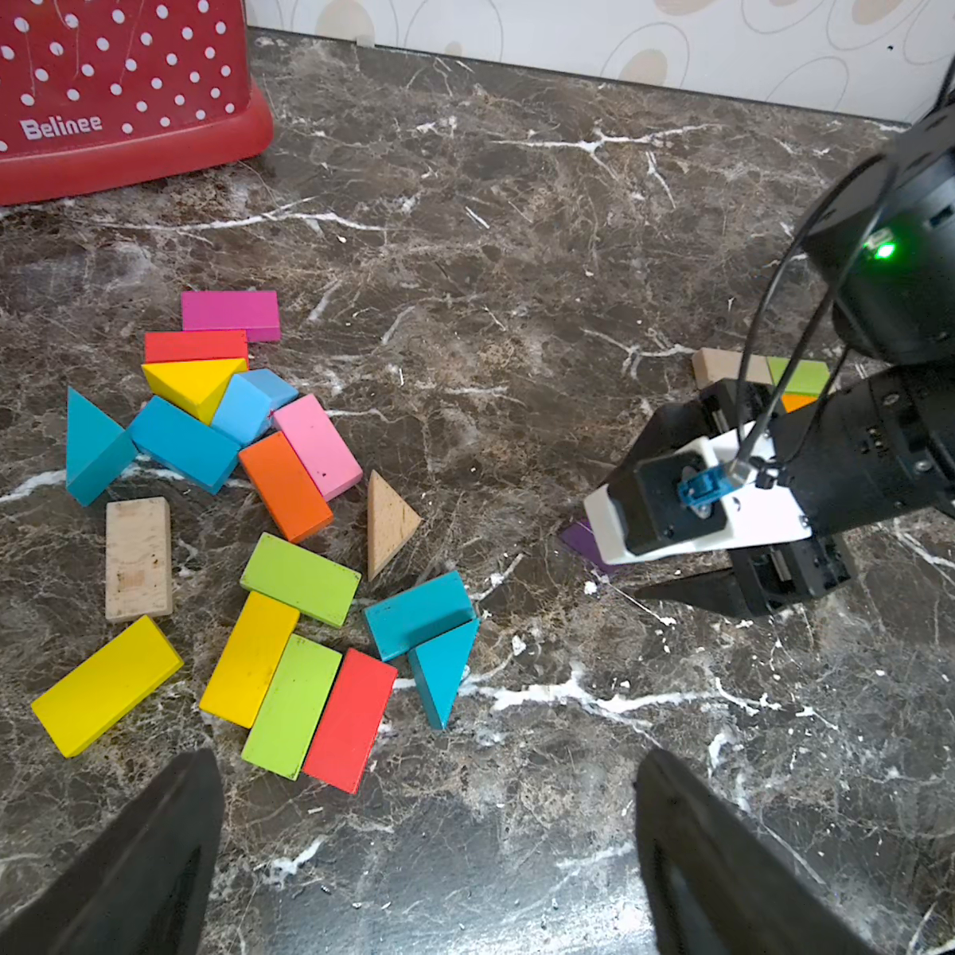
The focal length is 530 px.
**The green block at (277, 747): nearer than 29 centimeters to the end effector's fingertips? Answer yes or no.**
Yes.

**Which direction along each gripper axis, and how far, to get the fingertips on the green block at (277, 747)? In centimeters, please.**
7.2 centimeters to the left / 14.4 centimeters down / 11.8 centimeters forward.

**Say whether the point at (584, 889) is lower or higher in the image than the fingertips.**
Lower.

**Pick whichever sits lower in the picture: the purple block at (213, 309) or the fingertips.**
The fingertips.

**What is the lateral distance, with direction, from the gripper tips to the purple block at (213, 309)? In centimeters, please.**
13.5 centimeters to the left.

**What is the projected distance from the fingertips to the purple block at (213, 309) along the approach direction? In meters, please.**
0.294 meters.

